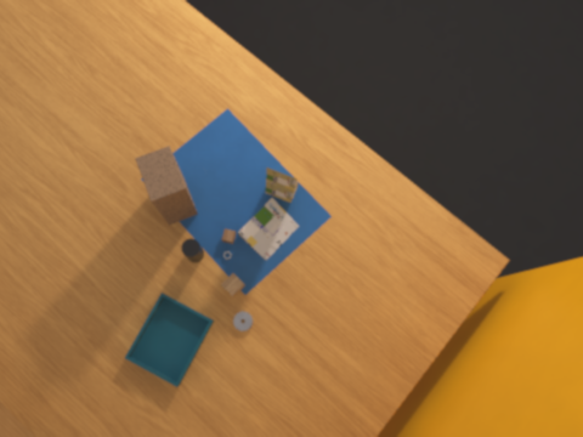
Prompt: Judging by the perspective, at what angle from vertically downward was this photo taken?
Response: 14 deg

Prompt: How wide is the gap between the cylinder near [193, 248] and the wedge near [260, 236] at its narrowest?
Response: 8 cm

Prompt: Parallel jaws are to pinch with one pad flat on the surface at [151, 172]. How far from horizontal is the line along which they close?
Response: 90 deg

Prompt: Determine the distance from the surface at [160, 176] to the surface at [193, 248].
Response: 16 cm

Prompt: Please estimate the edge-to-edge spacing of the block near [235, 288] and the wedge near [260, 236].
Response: 7 cm

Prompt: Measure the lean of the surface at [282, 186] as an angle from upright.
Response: 0 deg

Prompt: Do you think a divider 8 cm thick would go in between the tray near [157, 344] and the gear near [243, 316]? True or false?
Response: false

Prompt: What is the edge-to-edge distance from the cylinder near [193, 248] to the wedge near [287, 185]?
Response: 18 cm

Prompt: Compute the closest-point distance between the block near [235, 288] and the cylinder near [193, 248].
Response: 7 cm

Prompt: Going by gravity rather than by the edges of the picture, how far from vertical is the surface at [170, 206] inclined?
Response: 0 deg

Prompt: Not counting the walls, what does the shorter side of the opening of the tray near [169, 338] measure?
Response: 11 cm

